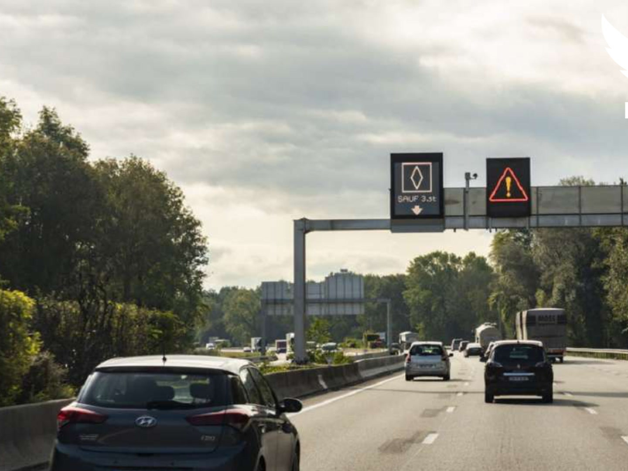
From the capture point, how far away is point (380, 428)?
850 inches

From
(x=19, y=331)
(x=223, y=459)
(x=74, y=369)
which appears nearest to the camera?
(x=223, y=459)

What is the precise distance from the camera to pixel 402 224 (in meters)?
43.4

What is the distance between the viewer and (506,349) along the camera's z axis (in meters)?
29.6

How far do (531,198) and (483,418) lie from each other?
68.4 feet

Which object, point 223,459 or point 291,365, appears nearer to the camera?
point 223,459

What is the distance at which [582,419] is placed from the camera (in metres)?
23.7

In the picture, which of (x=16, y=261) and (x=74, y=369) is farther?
(x=16, y=261)

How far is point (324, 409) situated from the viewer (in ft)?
91.3

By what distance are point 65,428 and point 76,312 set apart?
62.7 feet

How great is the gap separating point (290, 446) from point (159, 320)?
2881 cm

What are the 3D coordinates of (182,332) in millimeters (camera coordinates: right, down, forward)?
(-5307, 3934, 48063)

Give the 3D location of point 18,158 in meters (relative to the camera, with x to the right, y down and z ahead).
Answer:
(-18.40, -4.83, 74.21)

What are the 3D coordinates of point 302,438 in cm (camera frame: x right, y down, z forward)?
(-19, 329, 1928)

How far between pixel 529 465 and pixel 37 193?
61.5 meters

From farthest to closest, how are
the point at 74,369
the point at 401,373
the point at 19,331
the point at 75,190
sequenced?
the point at 75,190
the point at 401,373
the point at 74,369
the point at 19,331

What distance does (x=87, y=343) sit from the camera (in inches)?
1043

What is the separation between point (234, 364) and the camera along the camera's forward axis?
1019 centimetres

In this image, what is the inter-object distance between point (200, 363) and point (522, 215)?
113 ft

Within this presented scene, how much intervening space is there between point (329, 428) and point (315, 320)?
127 feet

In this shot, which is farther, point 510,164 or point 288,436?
point 510,164

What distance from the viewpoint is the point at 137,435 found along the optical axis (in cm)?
913

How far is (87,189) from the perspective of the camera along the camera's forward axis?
7411cm
